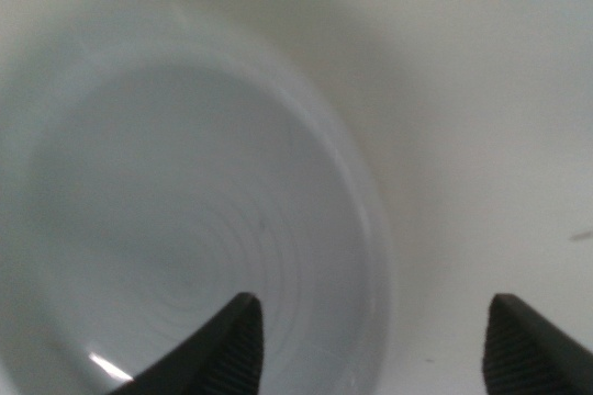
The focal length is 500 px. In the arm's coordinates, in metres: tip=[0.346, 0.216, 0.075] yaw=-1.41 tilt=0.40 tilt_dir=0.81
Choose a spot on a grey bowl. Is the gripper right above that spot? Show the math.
Grey bowl: pixel (160, 209)
Going straight down, the gripper lands at: (406, 283)
Error right in the picture ≈ -0.095 m
Error up in the picture ≈ 0.027 m
Picture right, in the arm's axes = (cos(yaw), sin(yaw)) = (cos(-1.41), sin(-1.41)) = (0.160, -0.987)
Picture up, in the arm's axes = (-sin(yaw), cos(yaw)) = (0.987, 0.160)
Move = error right × picture right + error up × picture up = -0.095 × (0.160, -0.987) + 0.027 × (0.987, 0.160) = (0.011, 0.098) m
Target = tip + move = (0.346, 0.216) + (0.011, 0.098) = (0.357, 0.314) m
Length of the move = √(0.011² + 0.098²) = 0.099 m
Lined up (within 0.02 m)? 0.099 ≥ 0.02, so no
